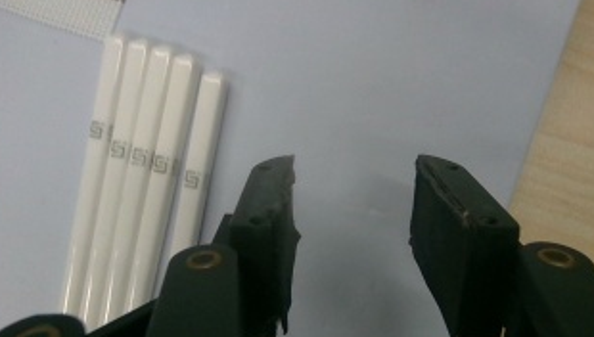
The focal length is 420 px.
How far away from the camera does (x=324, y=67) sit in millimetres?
130

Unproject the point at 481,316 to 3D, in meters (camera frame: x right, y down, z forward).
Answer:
(0.033, 0.026, 0.072)

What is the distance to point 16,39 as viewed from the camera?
0.475ft

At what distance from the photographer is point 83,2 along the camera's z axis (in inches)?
5.60

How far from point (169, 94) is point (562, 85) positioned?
0.131 m

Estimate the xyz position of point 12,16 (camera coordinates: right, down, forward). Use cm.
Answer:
(-9.8, -5.3, 14.5)

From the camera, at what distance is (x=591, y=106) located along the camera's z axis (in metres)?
0.137

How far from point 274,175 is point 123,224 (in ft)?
0.215

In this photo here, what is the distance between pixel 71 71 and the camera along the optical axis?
0.142 meters

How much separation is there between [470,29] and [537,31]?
0.066 ft

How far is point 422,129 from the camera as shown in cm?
12.6

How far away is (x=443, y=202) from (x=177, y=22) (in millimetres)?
105

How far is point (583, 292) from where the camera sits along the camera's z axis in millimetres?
59

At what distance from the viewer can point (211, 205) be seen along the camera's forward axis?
0.132m

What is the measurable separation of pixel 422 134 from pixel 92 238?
0.107 meters

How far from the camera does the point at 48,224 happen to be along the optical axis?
0.140m

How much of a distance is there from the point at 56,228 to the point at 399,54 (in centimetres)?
12.4

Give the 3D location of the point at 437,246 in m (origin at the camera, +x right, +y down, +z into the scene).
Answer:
(0.028, 0.015, 0.081)
